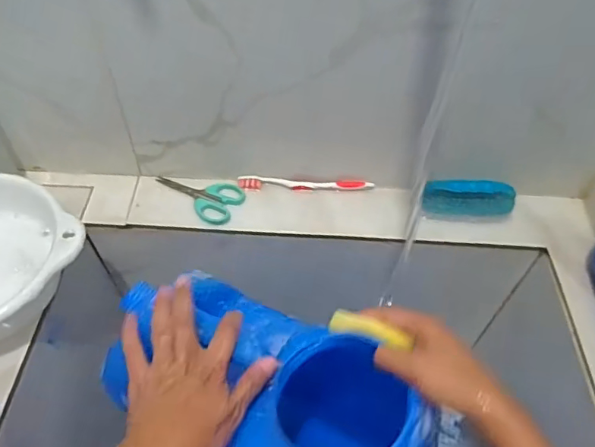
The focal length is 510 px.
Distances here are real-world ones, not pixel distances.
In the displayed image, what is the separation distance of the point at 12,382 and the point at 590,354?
59.6 cm

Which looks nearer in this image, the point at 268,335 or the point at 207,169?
the point at 268,335

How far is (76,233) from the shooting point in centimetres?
52.1

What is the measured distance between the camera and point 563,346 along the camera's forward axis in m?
0.593

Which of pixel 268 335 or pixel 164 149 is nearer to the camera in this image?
pixel 268 335

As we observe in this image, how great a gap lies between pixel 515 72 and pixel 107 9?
44.0 cm

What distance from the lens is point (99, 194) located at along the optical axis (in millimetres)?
664

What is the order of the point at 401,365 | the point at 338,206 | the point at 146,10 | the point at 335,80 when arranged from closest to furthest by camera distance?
the point at 401,365
the point at 146,10
the point at 335,80
the point at 338,206

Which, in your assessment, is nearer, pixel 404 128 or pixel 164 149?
pixel 404 128

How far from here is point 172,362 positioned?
1.339 ft

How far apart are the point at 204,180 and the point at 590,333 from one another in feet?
1.628

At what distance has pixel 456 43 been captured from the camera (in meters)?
0.514

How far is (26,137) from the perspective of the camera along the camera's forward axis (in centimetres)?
64.4

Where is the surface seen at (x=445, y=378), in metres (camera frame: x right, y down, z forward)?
(0.109, 0.114, 0.374)

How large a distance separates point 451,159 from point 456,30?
15.9 centimetres

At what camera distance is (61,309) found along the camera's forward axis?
58.1 cm

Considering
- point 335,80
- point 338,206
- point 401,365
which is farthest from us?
point 338,206

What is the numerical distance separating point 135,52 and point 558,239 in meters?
0.541

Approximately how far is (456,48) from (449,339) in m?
0.300

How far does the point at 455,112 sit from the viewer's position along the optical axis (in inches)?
22.52

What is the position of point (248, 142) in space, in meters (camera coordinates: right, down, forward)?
(-0.060, -0.099, 0.621)

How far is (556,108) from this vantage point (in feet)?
1.928

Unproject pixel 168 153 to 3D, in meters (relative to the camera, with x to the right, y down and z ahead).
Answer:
(-0.168, -0.091, 0.659)
